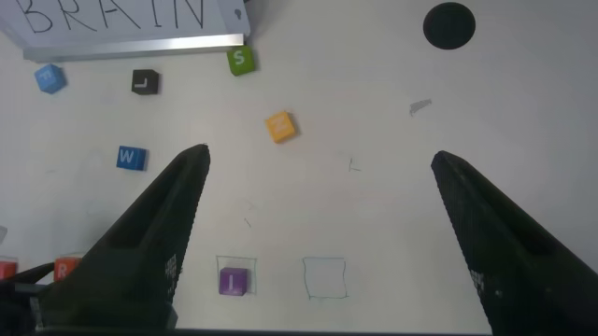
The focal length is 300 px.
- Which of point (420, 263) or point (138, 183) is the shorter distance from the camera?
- Point (420, 263)
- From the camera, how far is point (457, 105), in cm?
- 35.4 centimeters
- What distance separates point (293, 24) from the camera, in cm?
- 39.0 centimeters
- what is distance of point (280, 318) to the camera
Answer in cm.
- 36.6 centimeters
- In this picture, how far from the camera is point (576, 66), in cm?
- 33.8 centimeters
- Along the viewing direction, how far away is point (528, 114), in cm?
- 34.2 centimeters
